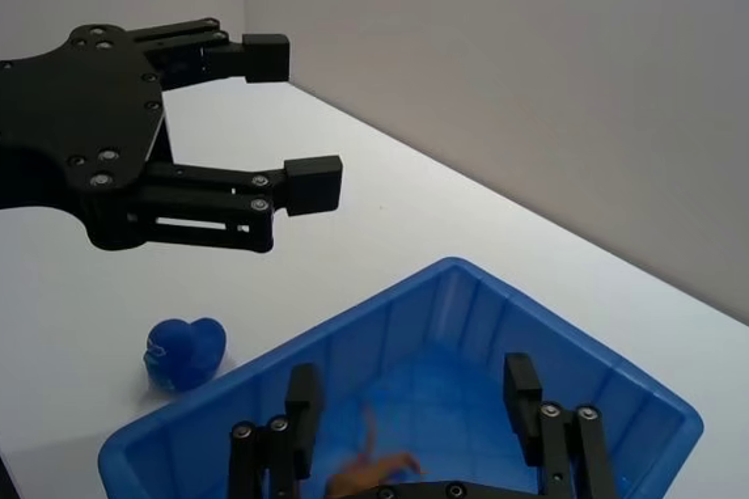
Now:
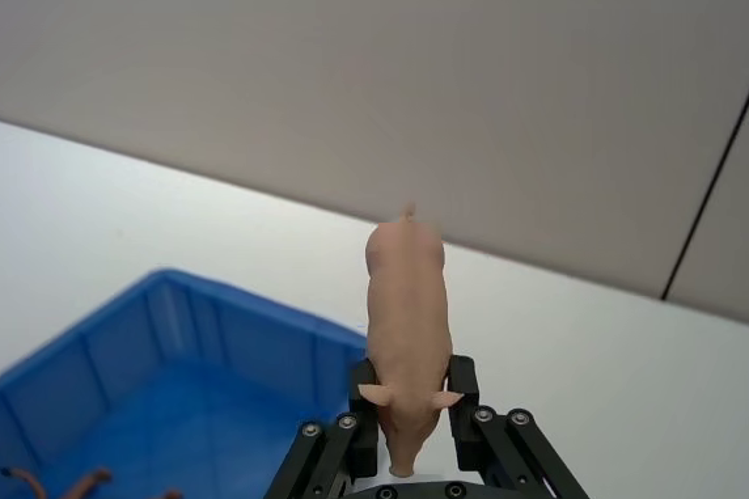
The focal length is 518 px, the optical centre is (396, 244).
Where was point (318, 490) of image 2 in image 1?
on the gripper
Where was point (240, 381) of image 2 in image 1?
[496, 386]
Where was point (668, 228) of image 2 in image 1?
out of view
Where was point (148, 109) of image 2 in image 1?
[419, 92]
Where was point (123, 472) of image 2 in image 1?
[391, 439]
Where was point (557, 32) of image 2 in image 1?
out of view
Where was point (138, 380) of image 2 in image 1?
[404, 353]
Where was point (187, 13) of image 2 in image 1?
[494, 10]
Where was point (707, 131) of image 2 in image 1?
out of view
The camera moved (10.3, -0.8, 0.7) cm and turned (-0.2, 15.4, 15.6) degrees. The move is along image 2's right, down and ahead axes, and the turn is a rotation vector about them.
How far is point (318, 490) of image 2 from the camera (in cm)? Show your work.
Same point in image 1: it moves with the camera, so can't triangulate
Depth by eye: about 12.2 cm
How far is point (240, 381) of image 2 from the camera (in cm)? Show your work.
Same point in image 1: (496, 386)
Lens distortion: small
With the camera's turn undone = (496, 386) rotated by (0.2, -15.4, -15.6) degrees = (390, 368)
Shift in x = 390 - 240 = 150 px
Pixels from centre = 390 - 396 = -6 px
Depth = (focal length * move right - pixels from centre * move ahead) / shift = (518 * 10.3 - (-6) * 0.7) / 150 = (5335.4 - (-4.2)) / 150 = 5339.6 / 150 = 35.6 cm
